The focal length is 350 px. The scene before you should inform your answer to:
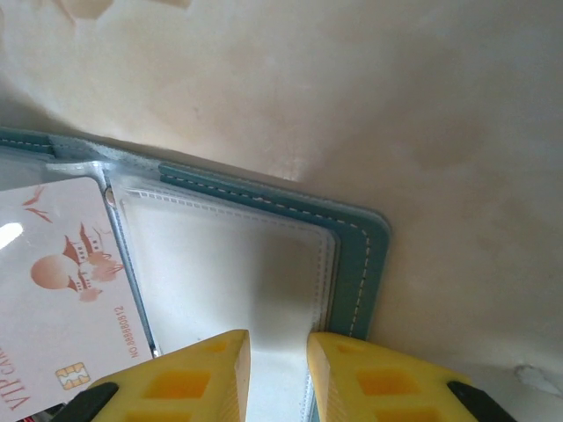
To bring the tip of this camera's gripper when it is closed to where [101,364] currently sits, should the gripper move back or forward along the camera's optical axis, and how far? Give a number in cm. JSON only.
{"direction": "forward", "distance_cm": 2.3}

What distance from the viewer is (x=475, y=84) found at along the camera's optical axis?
5.2 cm

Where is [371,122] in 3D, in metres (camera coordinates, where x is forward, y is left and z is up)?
(0.062, -0.016, 0.016)

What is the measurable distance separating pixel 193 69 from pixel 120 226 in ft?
0.17

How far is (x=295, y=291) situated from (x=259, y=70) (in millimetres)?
50

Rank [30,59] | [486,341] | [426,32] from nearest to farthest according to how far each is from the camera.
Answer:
1. [426,32]
2. [486,341]
3. [30,59]

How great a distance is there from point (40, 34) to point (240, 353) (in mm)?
94

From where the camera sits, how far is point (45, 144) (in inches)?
4.13

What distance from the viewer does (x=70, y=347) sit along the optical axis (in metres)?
0.11

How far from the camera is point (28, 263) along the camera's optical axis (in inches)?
3.75

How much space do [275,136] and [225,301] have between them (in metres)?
0.05

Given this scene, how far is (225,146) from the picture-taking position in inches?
3.11

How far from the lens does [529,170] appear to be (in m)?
0.05

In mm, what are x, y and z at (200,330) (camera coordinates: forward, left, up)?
(106, 25, -35)

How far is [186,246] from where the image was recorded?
0.298ft

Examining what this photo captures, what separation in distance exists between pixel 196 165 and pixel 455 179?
0.06 metres

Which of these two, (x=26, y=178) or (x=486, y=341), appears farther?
(x=26, y=178)

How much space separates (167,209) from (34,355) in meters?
0.07

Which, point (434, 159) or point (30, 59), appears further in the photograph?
point (30, 59)

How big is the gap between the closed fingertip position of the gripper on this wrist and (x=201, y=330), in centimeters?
2.8

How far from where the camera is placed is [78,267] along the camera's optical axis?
3.99 inches

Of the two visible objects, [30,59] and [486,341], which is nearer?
[486,341]

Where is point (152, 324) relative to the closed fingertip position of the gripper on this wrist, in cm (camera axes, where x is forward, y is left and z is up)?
(2.3, 4.4, -0.2)

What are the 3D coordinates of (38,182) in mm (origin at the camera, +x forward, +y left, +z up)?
(96, 68, 9)

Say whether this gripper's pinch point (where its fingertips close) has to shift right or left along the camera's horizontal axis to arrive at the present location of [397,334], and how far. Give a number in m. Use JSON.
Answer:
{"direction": "right", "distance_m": 0.027}

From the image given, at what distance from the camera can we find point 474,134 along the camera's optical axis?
0.06m

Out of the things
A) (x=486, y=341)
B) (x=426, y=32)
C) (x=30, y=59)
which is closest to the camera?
(x=426, y=32)
